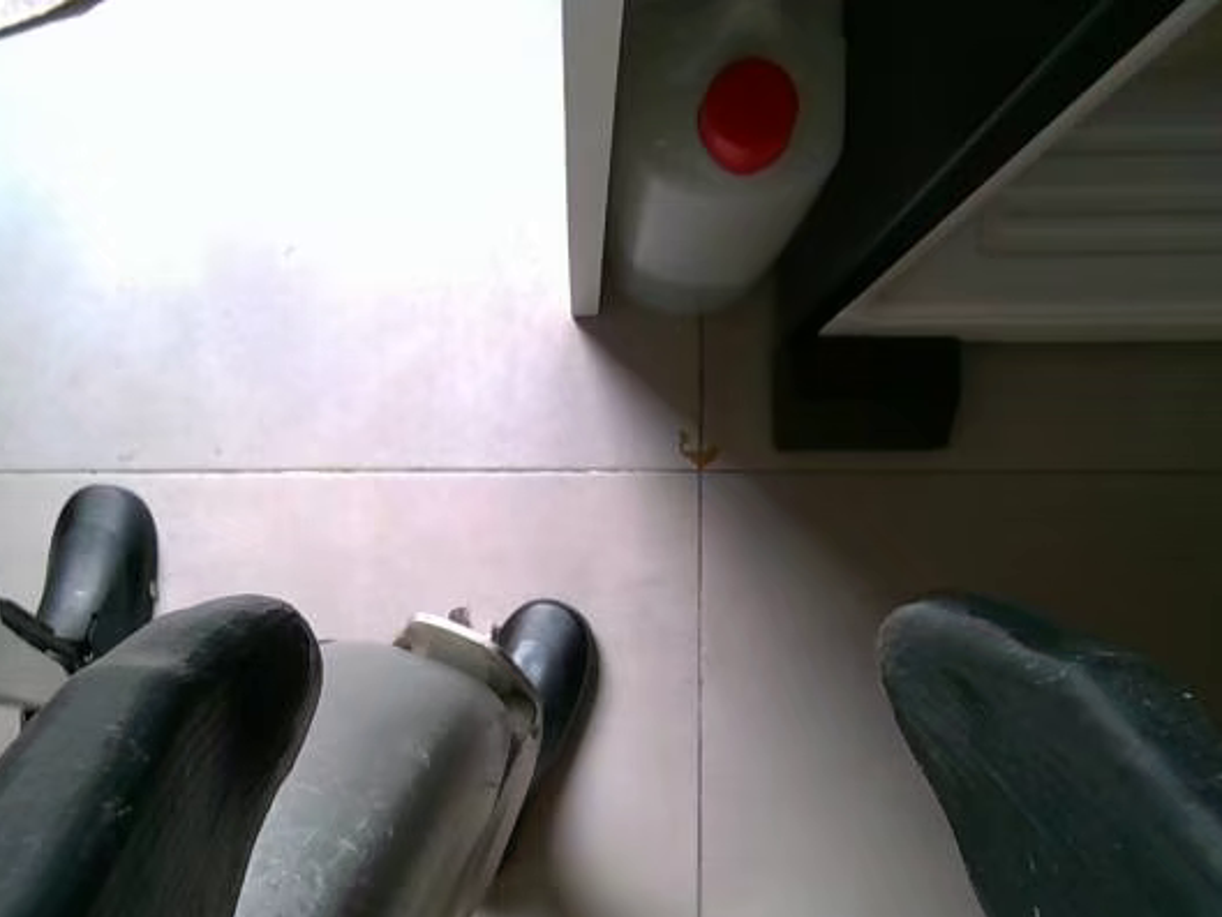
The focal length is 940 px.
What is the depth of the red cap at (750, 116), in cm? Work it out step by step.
Real span ≈ 4.0 cm
Opposite edges: (703, 97), (791, 132)
Span in the image = √((791 - 703)² + (132 - 97)²) = 95 px
Depth = focal length × real span / span in the image = 940 × 4.0 / 95 = 39.6 cm
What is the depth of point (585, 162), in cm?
38.3
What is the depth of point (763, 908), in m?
0.622
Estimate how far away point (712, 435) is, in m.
0.626
